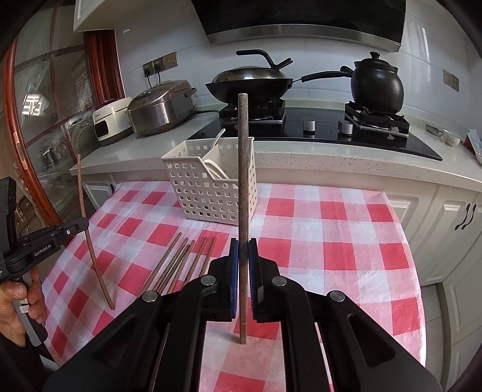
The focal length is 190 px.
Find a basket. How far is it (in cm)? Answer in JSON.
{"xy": [206, 197], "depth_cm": 33.0}
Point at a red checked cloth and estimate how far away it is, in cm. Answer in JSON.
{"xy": [328, 238], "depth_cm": 30.0}
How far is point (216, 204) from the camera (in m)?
0.332
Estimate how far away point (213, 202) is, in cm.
33.3
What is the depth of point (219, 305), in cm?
6.7
